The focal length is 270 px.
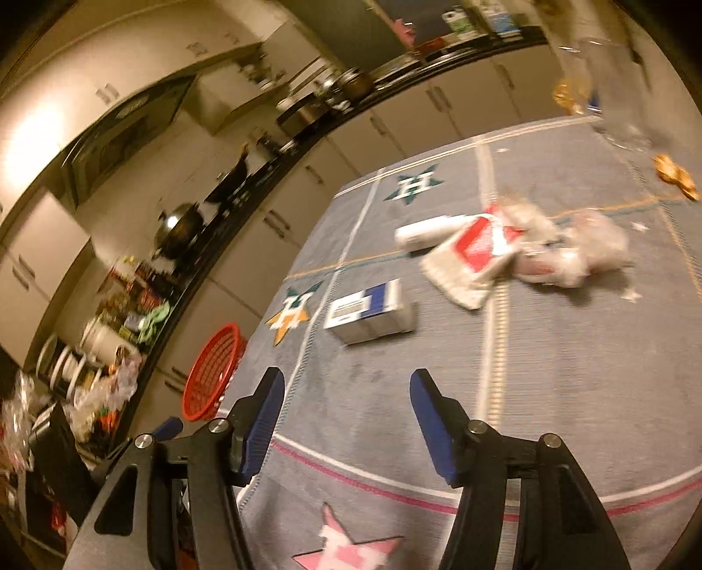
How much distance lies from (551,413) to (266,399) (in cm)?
16.4

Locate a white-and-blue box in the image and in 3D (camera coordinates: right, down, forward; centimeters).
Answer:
(371, 314), at (2.1, 0.9, 22.7)

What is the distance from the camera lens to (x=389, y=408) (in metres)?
0.20

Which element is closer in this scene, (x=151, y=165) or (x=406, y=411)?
(x=406, y=411)

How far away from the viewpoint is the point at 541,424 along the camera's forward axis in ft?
0.40

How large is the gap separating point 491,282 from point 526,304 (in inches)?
1.42

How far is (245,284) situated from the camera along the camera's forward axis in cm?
103.1

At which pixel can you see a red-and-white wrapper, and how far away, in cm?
(476, 254), 20.6 cm

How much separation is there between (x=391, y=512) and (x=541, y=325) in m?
0.17

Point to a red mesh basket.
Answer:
(215, 371)

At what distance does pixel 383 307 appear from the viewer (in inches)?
8.80

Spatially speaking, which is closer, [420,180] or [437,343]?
[437,343]

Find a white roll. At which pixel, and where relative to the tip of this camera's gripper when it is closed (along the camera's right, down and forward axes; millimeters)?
[428,231], offset (85, -111, 135)

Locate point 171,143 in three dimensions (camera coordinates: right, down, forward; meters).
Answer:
(-1.084, -0.994, 1.189)

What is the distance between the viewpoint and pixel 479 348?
183 mm

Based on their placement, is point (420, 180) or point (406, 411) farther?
point (420, 180)

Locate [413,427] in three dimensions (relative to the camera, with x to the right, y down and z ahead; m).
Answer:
(0.050, 0.092, 0.179)

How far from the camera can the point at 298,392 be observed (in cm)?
27.4

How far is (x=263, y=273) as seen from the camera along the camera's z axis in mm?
1095

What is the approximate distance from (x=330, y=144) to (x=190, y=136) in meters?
0.94

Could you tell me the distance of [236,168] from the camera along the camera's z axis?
1.15m
